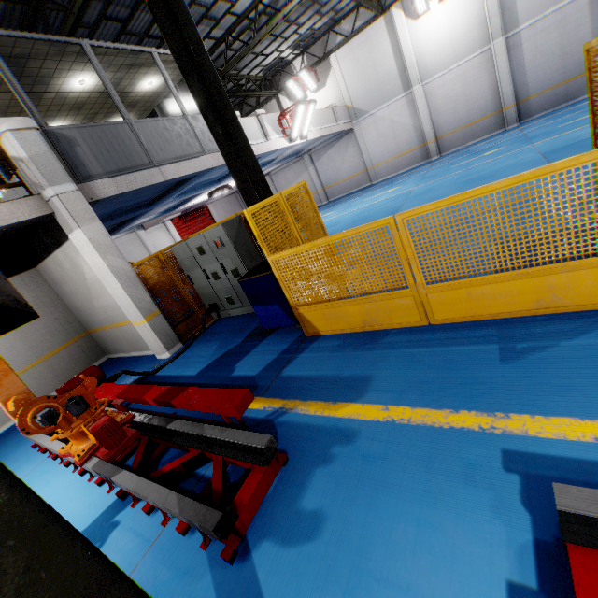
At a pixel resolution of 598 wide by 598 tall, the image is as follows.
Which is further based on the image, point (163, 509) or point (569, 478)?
point (163, 509)

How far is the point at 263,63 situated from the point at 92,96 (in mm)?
12474

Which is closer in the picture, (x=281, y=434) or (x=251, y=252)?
(x=281, y=434)

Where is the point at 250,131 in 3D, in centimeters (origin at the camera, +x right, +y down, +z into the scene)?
(-186, -647, 1153)

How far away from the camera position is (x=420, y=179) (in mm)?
14023

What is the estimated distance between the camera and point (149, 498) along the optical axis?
272 cm

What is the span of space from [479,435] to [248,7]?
16.7m

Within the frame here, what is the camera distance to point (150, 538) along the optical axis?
2.81m

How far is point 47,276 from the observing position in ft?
27.9

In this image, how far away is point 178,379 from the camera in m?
5.75

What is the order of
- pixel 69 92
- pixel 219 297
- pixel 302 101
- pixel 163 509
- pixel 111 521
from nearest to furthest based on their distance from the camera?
pixel 163 509 < pixel 111 521 < pixel 219 297 < pixel 69 92 < pixel 302 101

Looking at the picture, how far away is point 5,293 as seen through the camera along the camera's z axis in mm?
1507

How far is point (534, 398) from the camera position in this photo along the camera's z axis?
94.8 inches

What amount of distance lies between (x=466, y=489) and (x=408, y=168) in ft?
68.0

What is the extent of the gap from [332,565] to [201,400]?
6.72 ft

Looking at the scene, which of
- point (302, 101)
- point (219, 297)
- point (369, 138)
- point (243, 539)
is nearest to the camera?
point (243, 539)

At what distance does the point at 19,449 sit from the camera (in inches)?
240

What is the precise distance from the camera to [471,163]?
1206 centimetres

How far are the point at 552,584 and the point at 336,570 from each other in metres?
1.18

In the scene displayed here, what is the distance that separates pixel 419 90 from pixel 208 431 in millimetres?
20534

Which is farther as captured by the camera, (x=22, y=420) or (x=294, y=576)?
(x=22, y=420)

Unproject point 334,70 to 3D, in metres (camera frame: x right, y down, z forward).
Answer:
(2.16, -14.11, 18.47)

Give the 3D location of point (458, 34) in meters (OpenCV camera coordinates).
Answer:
(8.10, -13.48, 15.21)
